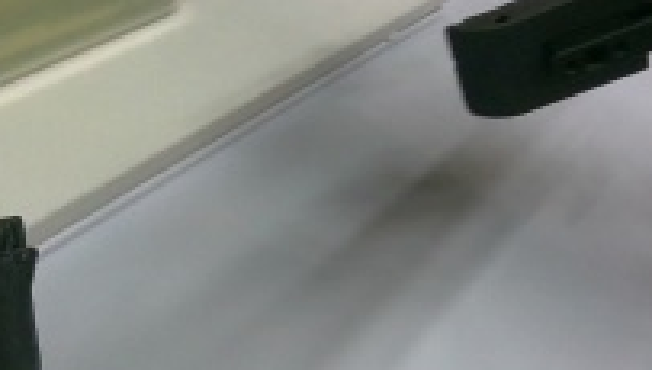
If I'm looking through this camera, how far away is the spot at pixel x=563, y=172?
30.2 cm

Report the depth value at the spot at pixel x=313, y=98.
29.8 cm

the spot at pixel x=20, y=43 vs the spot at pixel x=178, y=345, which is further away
the spot at pixel x=20, y=43

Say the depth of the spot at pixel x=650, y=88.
37.6 cm

